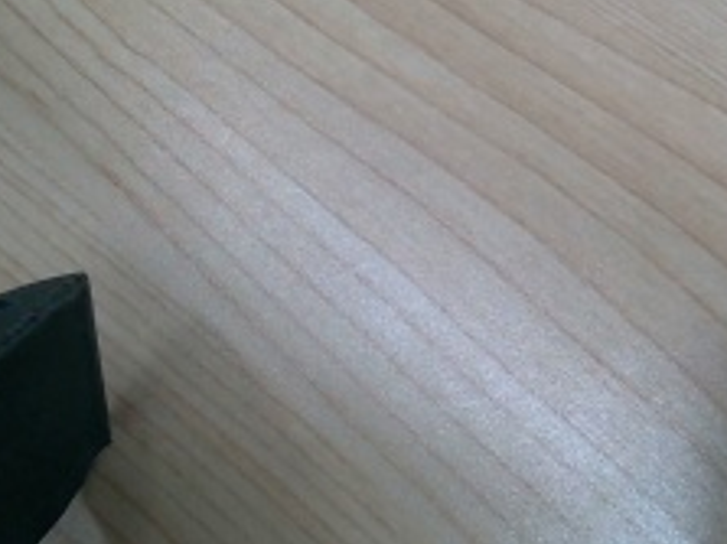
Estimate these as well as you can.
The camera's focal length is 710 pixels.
Compute the depth of the spot at x=611, y=57 in camera coordinates. No need to be exact.
125 mm

Between the spot at x=542, y=288 and the spot at x=428, y=496, how far is it? No need to be exact.
35 mm

Need depth of the spot at x=428, y=496 from the camera. No need to be exact.
95 mm

Could you check if the spot at x=180, y=177 is closer to the camera than 200 mm?
yes

How far does the spot at x=180, y=177 sit from the spot at x=699, y=34? No need to be exact.
96 mm

Is it the spot at x=699, y=34 or the spot at x=503, y=506 that's farther from the camera?
the spot at x=699, y=34

